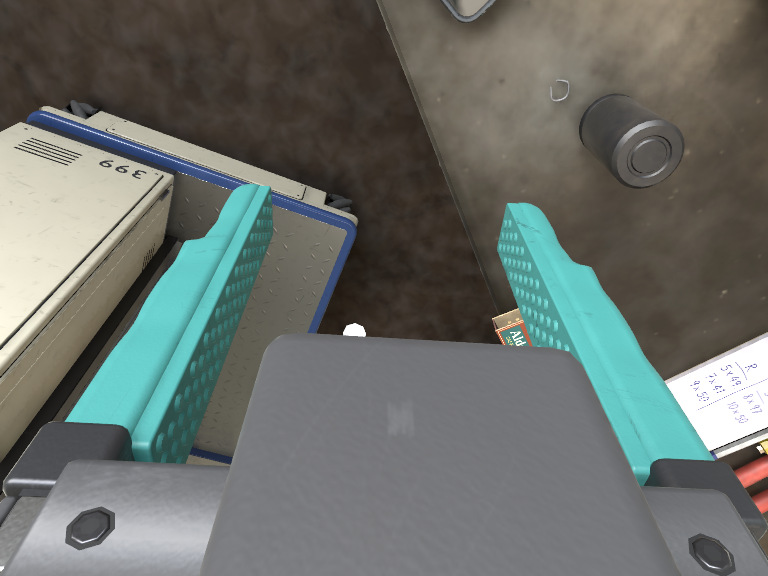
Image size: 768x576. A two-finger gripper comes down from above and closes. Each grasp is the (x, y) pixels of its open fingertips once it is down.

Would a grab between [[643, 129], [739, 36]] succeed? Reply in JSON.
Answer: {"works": false, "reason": "finger_hits_object"}

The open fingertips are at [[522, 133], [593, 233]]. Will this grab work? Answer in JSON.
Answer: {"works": false, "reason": "misses"}

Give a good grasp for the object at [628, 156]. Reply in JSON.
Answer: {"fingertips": [[586, 178], [667, 91]]}

